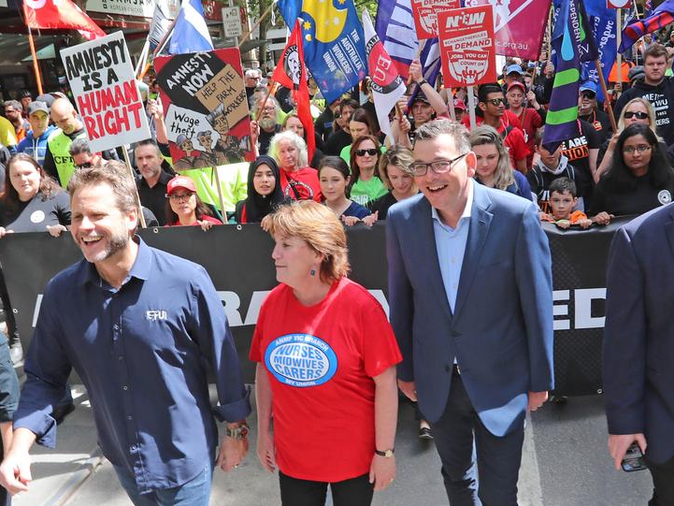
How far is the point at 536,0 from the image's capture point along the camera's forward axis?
645cm

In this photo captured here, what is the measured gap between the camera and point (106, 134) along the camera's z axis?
4.78 meters

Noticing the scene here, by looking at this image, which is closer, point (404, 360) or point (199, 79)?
point (404, 360)

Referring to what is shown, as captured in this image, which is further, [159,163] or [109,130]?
[159,163]

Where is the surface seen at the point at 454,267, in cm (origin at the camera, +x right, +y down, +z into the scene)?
(49, 6, 292)

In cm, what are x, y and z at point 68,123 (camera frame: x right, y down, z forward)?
(-260, -126, 727)

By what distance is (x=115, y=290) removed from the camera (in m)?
2.69

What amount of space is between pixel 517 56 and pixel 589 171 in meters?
1.30

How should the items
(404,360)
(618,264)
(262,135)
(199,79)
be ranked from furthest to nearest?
(262,135) > (199,79) > (404,360) > (618,264)

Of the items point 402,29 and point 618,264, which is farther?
point 402,29

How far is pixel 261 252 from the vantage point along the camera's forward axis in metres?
5.00

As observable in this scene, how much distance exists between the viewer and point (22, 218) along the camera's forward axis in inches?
229

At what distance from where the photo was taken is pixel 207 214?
5.77 metres

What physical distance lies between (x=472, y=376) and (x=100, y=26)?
25372 mm

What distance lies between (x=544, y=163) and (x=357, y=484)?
455 cm

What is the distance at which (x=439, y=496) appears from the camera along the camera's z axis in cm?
396

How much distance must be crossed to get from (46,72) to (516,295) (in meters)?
26.9

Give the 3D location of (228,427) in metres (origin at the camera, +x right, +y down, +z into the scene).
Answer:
(-0.42, 0.69, 2.85)

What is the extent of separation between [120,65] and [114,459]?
2733mm

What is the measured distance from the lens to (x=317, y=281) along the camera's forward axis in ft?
8.86

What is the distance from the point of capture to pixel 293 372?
8.96 feet

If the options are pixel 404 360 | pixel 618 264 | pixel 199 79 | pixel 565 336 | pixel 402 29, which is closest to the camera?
pixel 618 264

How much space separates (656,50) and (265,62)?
77.7ft
